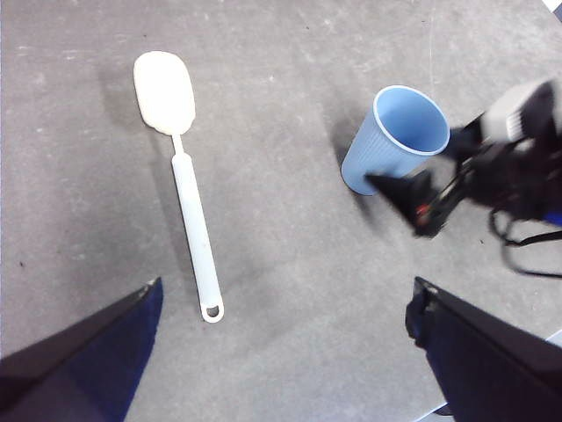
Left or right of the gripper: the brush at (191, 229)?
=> left
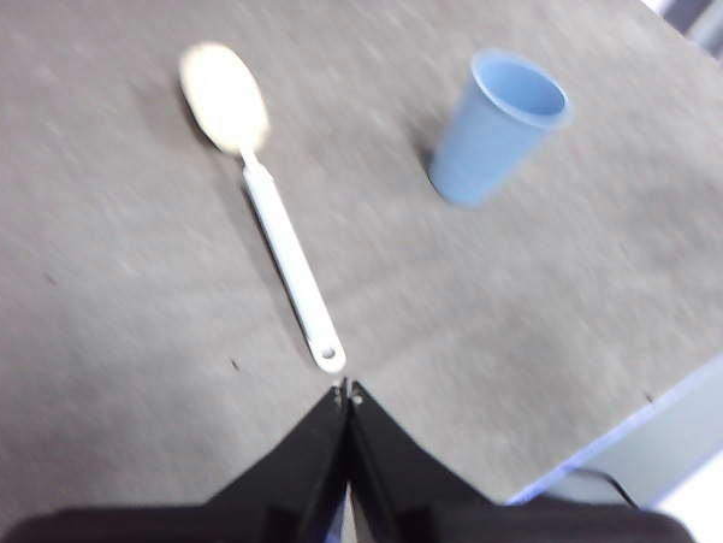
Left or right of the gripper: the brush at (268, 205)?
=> left
